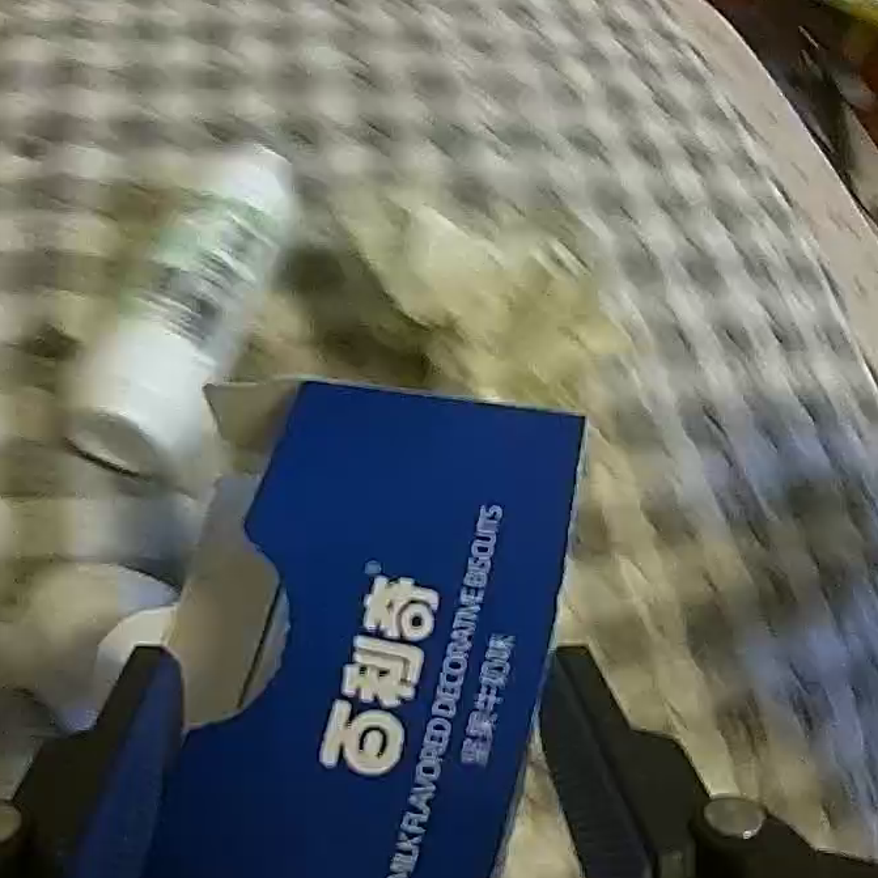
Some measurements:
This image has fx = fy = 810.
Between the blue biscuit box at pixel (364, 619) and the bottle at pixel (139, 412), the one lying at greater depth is the bottle.
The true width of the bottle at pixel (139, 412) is 3.3 cm.
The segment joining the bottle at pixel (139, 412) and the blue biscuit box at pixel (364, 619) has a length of 9.8 cm.
